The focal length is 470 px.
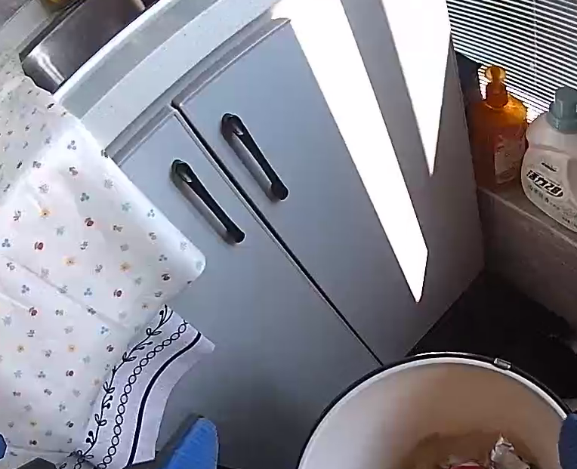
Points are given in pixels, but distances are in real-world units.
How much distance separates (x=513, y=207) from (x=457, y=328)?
1.238 feet

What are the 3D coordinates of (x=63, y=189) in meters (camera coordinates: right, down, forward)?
(-0.175, -0.038, 0.328)

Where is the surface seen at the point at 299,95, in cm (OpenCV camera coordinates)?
(0.7, -13.8, 45.1)

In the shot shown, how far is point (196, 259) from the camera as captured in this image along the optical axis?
40.7 cm

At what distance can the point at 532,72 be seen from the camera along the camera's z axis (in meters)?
0.629

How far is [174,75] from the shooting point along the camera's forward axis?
35.2cm

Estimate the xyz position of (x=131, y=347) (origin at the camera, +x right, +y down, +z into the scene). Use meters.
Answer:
(-0.165, 0.110, 0.450)

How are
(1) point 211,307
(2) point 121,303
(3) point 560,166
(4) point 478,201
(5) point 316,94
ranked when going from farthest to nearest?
(4) point 478,201 → (3) point 560,166 → (1) point 211,307 → (5) point 316,94 → (2) point 121,303

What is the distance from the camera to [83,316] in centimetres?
37.5

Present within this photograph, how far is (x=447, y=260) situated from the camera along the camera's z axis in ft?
2.769

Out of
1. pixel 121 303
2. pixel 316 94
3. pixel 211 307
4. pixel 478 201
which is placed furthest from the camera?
pixel 478 201

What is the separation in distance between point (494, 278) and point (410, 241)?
0.398 m

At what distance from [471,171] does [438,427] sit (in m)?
0.444

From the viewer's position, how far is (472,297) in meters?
0.999

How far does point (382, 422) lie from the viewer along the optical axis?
407 mm

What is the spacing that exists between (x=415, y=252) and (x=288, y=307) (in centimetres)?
25.6

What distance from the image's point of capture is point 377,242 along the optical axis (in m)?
0.668

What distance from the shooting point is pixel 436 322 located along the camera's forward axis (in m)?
1.021

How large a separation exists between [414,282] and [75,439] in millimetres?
614

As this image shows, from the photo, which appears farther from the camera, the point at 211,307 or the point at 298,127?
the point at 211,307

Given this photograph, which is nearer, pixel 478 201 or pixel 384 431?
pixel 384 431

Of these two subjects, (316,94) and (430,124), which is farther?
(430,124)

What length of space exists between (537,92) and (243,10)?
527mm
